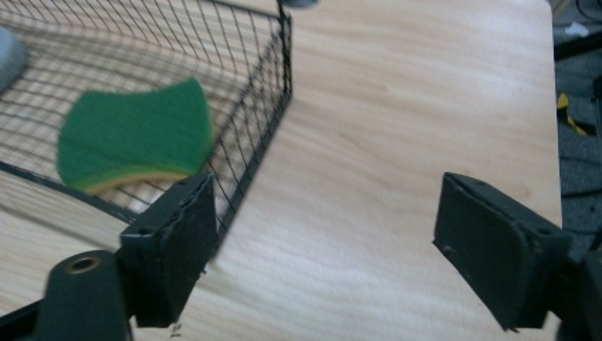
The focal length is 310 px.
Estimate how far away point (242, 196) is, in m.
0.213
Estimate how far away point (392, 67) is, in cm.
27.3
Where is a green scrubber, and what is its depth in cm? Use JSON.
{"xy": [137, 137], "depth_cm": 20.6}
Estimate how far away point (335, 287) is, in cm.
18.6
